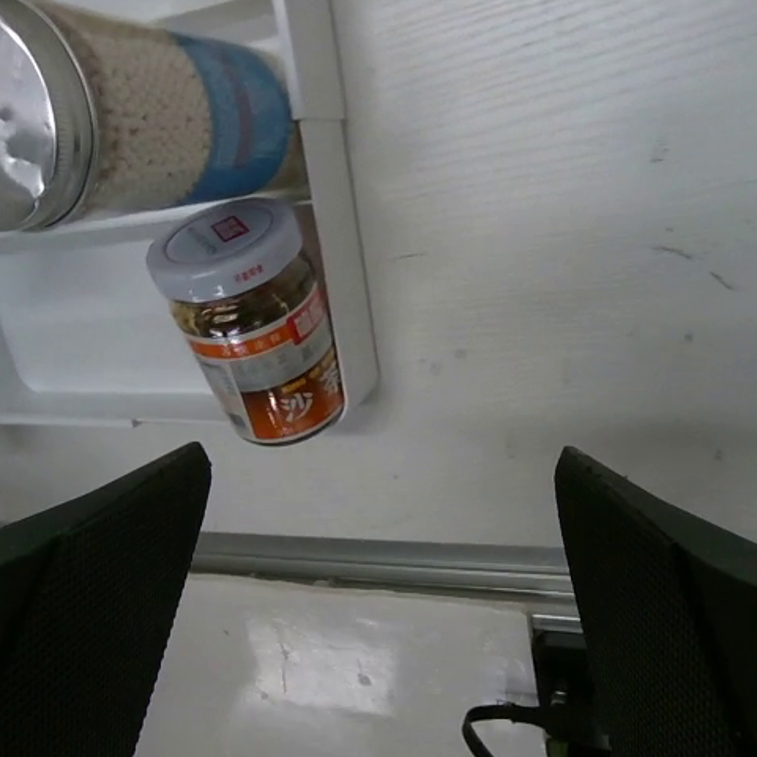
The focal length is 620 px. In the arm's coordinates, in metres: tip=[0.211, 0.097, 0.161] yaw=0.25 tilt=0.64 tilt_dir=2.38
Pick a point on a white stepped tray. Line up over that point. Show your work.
White stepped tray: pixel (54, 324)
Where the gripper would land: (516, 317)
Gap right in the picture ~ -0.285 m
Gap up in the picture ~ -0.030 m
Picture right, in the arm's axes = (cos(yaw), sin(yaw)) = (cos(0.25), sin(0.25)) = (0.969, 0.247)
Picture up, in the arm's axes = (-sin(yaw), cos(yaw)) = (-0.247, 0.969)
Move = gap right * picture right + gap up * picture up = -0.285 * (0.969, 0.247) + (-0.030) * (-0.247, 0.969) = (-0.269, -0.099) m
Target = tip + move = (0.211, 0.097) + (-0.269, -0.099) = (-0.058, -0.002) m
Distance to move = sqrt((-0.269)**2 + (-0.099)**2) = 0.287 m
Already lined up (within 0.02 m)? 0.287 >= 0.02, so no
